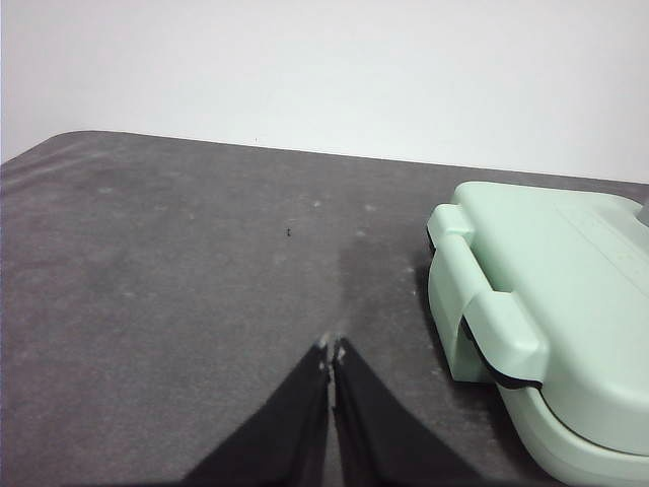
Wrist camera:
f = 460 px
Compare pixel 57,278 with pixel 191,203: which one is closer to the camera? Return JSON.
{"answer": "pixel 57,278"}
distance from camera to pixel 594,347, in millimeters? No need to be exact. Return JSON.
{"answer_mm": 215}
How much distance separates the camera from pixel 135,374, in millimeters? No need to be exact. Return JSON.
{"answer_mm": 286}
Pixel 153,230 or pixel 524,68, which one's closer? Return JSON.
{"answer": "pixel 153,230"}
